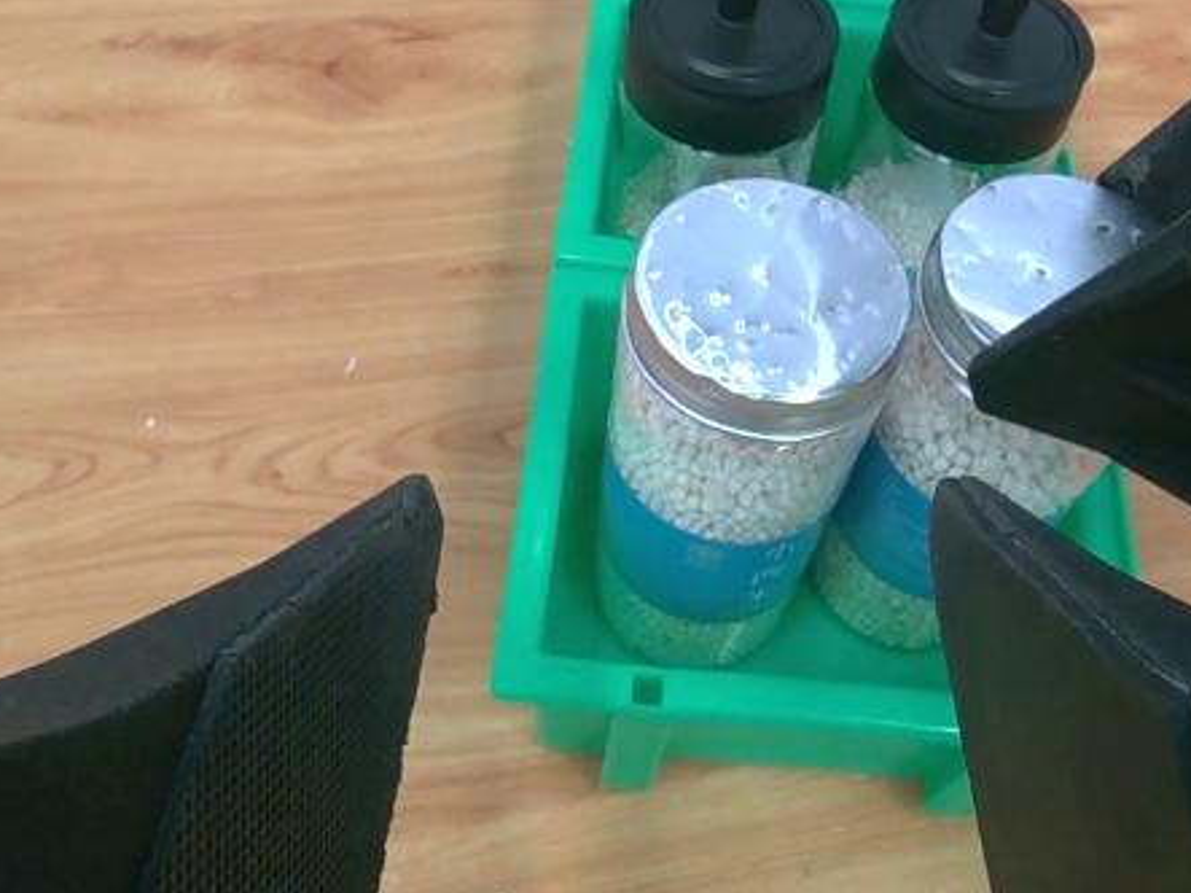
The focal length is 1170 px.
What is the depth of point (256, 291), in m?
0.400
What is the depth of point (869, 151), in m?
0.366
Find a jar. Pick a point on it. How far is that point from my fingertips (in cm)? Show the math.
Where the fingertips would meet: pixel (681, 493), depth ~ 14.9 cm
Jar: pixel (764, 310), depth ~ 22.6 cm
Ahead = object depth - fingertip depth = 22.6 - 14.9 = 7.7 cm
Right of the fingertips ~ 1.6 cm
Down from the fingertips ~ -2.6 cm
Distance = sqrt(ahead**2 + right**2 + down**2) = sqrt(7.7**2 + 1.6**2 + (-2.6)**2) = 8.3 cm
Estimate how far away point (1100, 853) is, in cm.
9.4
